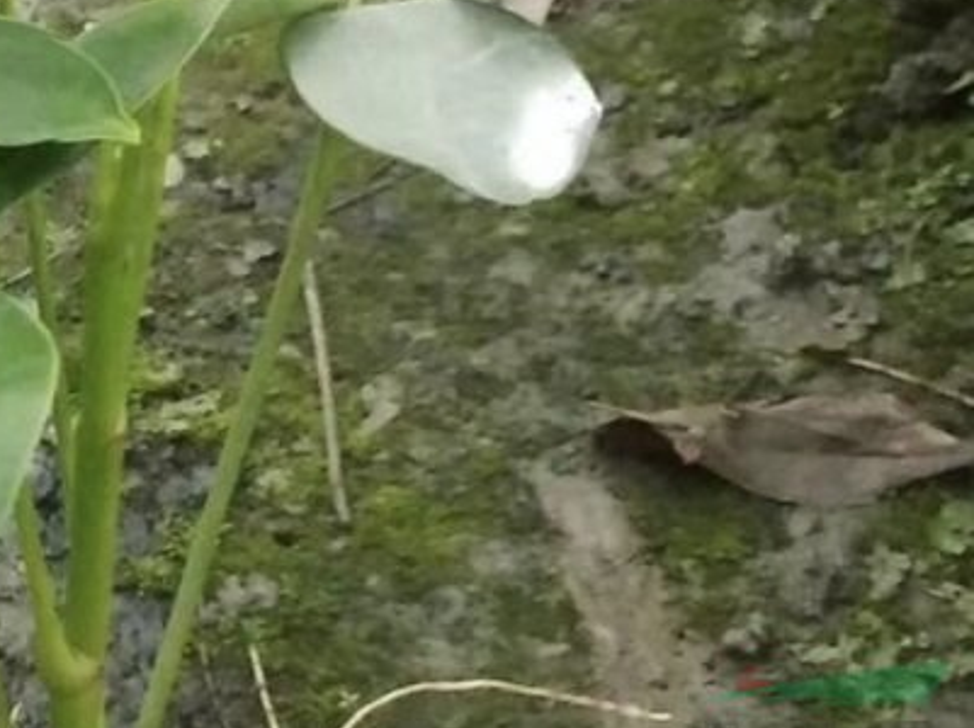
The thick green stem at (35, 207) or the twig at (326, 399): which one is nearer the camera? thick green stem
Between the thick green stem at (35, 207) and the twig at (326, 399), how far is it (centimeters)? Round it. 25
